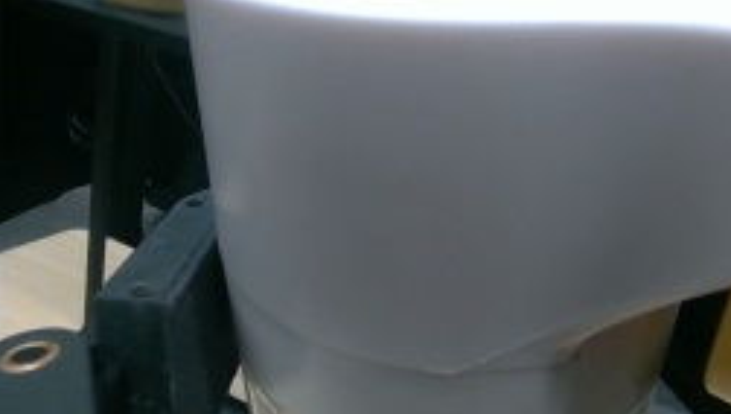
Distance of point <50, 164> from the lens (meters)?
1.781
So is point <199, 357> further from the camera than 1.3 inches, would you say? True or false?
true
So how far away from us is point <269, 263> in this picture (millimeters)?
65
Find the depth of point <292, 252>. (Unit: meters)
0.061
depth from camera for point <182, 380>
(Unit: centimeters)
7.4
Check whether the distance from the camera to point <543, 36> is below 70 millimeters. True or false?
true
